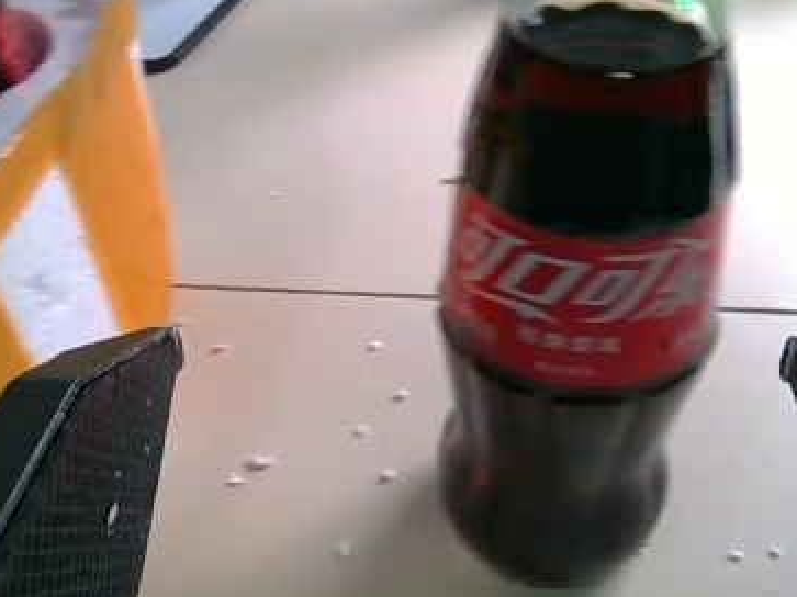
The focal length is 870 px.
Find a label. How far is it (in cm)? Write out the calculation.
Position in the image: (560, 310)
Endpoints: (444, 283), (713, 304)
Size in the image = √((713 - 444)² + (304 - 283)²) = 270 px
Real size ≈ 5.0 cm
Depth = focal length · real size / size in the image = 870 · 5.0 / 270 = 16.1 cm
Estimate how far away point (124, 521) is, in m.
0.082
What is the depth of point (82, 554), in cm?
7.2
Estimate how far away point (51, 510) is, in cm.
6.6
